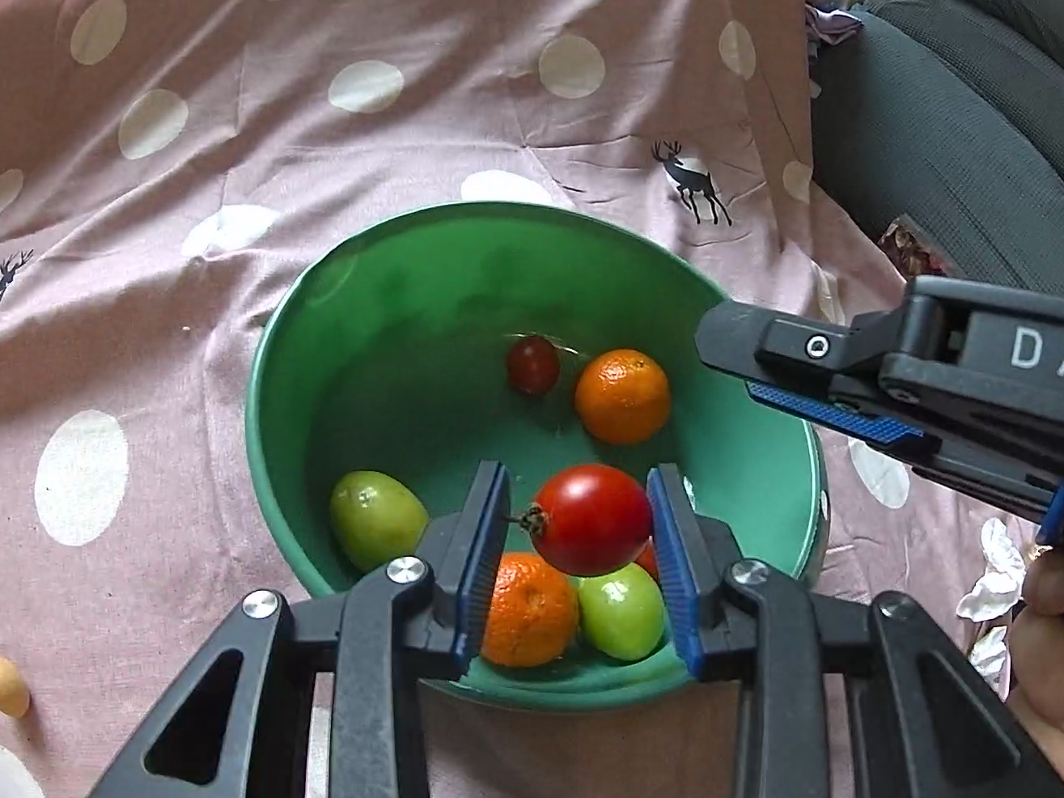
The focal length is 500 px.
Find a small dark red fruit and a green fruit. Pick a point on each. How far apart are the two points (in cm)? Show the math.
Small dark red fruit: pixel (532, 364), depth ≈ 23.7 cm
Green fruit: pixel (621, 611), depth ≈ 15.8 cm
Offset in the image plane ≈ 9.4 cm
Depth offset = 23.7 − 15.8 = 7.9 cm
Distance = √(offset in the image plane² + depth offset²) = √(9.4² + 7.9²) = 12.3 cm
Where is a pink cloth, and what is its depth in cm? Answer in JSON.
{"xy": [389, 164], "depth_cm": 33.5}
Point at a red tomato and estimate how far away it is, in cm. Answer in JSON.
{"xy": [593, 518], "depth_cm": 10.6}
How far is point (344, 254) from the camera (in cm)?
17.1
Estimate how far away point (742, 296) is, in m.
0.381
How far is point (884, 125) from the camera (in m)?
0.524
